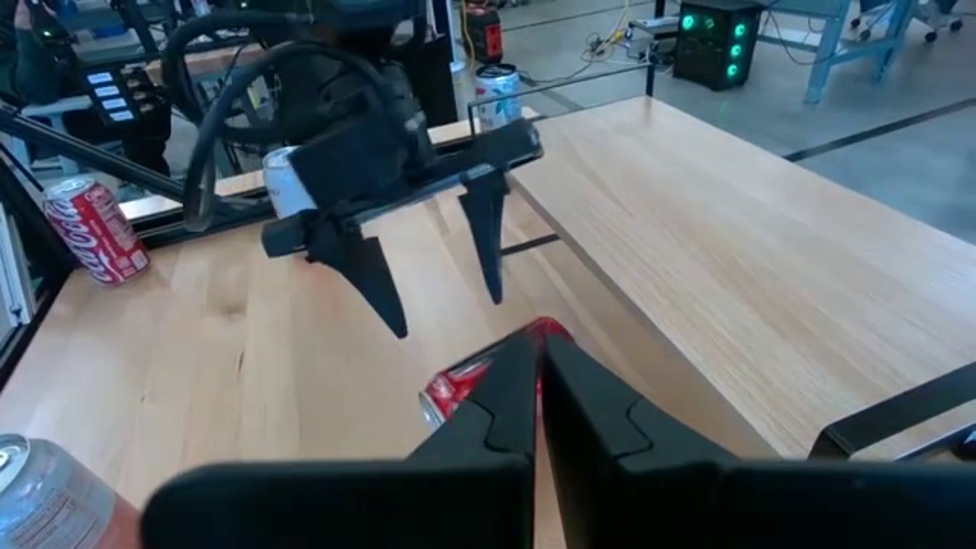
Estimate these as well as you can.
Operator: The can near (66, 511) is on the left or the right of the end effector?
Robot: Left.
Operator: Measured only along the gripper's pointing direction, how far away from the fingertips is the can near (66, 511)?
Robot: Roughly 114 millimeters.
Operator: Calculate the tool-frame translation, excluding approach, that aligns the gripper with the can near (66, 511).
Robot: 245 millimeters left, 165 millimeters down.
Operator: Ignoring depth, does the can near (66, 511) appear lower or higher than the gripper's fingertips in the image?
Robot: Lower.
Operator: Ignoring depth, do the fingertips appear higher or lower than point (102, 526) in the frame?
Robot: Higher.
